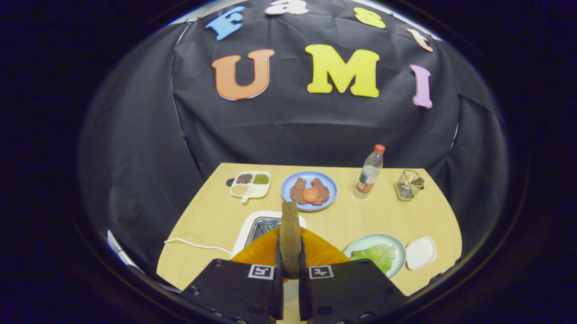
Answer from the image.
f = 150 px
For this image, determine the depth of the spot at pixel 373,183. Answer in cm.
45.2 cm
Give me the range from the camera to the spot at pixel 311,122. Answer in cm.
67.7 cm
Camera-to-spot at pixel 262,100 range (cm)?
61.3 cm
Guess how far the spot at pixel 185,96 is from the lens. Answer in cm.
51.9 cm
